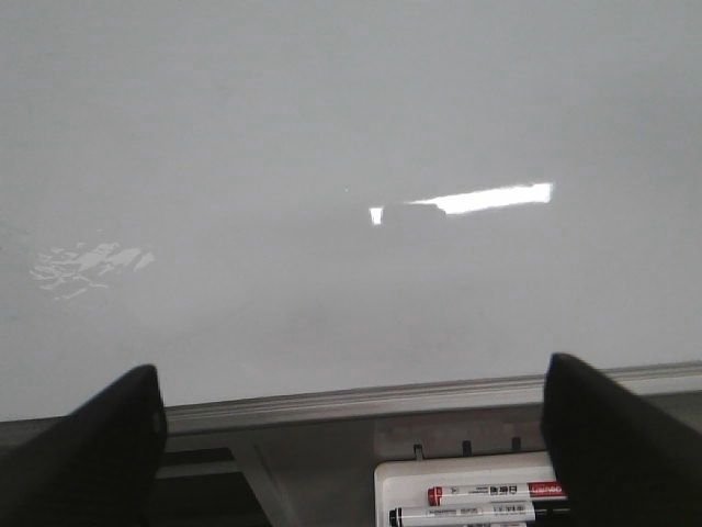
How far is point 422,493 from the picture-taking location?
1.462 ft

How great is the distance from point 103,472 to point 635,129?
0.323 metres

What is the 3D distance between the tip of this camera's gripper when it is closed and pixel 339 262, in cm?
22.5

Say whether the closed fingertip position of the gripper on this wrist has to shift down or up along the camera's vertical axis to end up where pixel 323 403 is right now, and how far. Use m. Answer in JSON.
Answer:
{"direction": "down", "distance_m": 0.066}

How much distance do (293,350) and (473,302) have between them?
0.392 ft

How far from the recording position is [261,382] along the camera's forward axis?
1.166 ft

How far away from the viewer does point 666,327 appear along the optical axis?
1.062 ft

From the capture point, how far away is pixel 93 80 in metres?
0.348

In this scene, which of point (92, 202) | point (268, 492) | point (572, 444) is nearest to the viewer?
point (572, 444)

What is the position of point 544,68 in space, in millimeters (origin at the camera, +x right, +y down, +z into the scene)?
(110, -106, 314)

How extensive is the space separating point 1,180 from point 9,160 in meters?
0.015

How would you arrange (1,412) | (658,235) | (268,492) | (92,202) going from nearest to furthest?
(658,235) < (92,202) < (1,412) < (268,492)

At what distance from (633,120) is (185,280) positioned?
29.0cm

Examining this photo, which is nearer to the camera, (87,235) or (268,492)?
(87,235)

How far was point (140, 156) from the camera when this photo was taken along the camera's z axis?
13.75 inches

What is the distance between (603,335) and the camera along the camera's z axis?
1.077 feet

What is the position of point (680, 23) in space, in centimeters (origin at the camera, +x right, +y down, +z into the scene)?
(18.2, -12.8, 30.3)

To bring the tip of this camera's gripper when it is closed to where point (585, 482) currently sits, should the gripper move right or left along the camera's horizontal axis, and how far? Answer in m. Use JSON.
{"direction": "right", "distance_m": 0.037}

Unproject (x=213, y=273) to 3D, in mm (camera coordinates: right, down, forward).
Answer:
(-93, 14, 351)

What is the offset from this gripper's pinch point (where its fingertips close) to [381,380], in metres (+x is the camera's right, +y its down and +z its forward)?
(0.016, 0.051, 0.228)

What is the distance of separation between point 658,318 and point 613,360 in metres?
0.036

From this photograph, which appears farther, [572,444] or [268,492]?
[268,492]

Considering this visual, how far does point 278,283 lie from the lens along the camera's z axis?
34.7 cm

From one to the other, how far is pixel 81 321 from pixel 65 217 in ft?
0.229

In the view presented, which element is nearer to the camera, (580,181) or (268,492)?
(580,181)

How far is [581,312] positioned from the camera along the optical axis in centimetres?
32.8

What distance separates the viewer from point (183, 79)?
1.118ft
